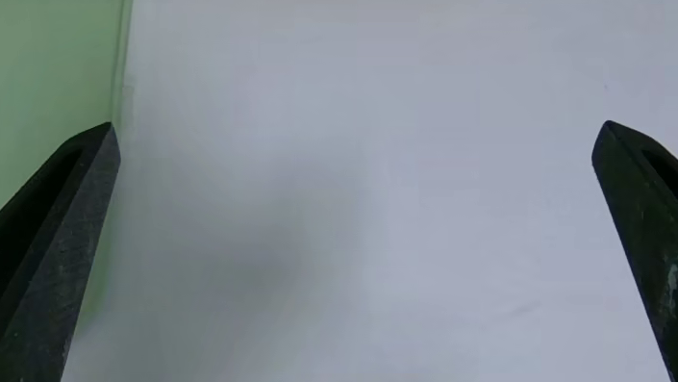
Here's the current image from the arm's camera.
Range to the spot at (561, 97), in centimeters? 33.9 centimeters
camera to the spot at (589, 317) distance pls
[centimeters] 30.7 centimeters
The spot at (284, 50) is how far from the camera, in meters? 0.333 meters
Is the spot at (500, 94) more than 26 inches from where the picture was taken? no
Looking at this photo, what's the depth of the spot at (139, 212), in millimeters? 303 millimeters
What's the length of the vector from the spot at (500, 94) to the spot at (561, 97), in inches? 1.3 inches
